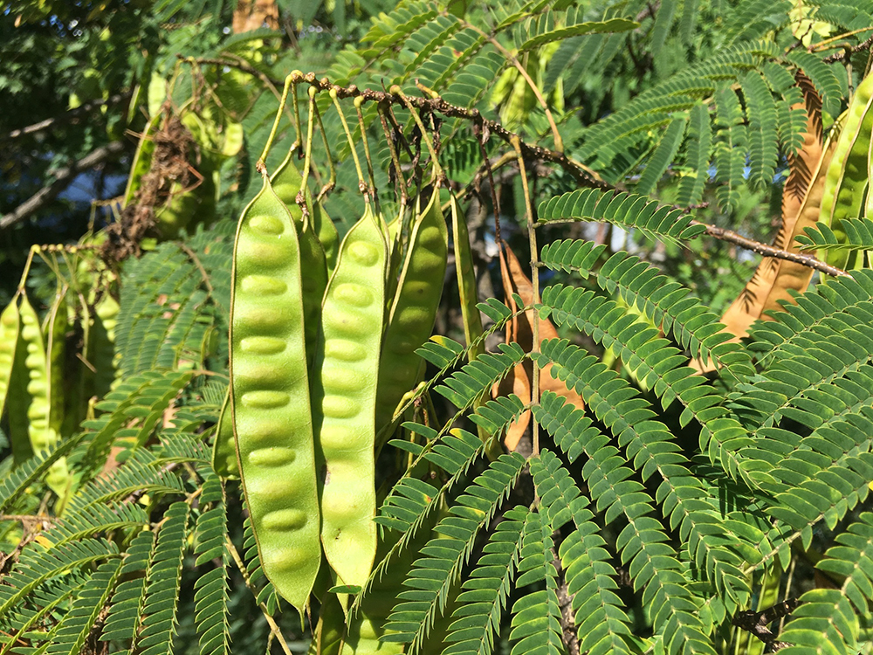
the yellow-green pod near (275, 397) measured length: 133 mm
larger camera distance the fern-like foliage near (654, 301) or the brown branch near (525, 150): the brown branch
width (the yellow-green pod near (275, 397)): 23 mm
the yellow-green pod near (275, 397) distance from viewpoint: 285 mm
the brown branch near (525, 150) est. width: 4 mm
